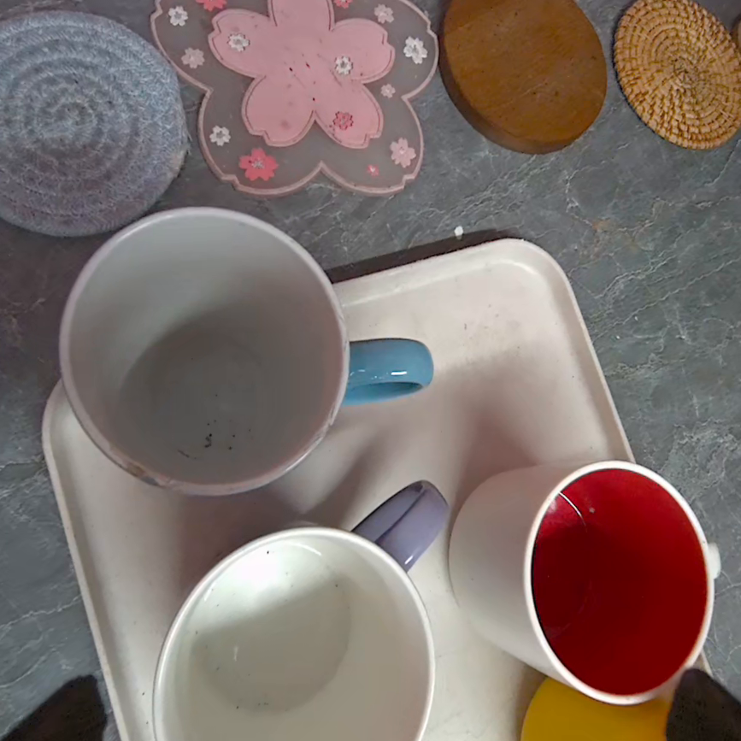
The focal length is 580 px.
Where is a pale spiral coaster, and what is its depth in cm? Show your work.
Pixel: (59, 101)
Endpoints: (61, 12), (61, 235)
Span in pixels = 235 − 12 = 223 px
Actual span ≈ 10.6 cm
Distance from the camera = focal length × actual span / span in pixels = 580 × 10.6 / 223 = 27.6 cm
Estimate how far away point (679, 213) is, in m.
0.372
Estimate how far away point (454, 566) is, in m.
0.273
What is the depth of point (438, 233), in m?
0.321
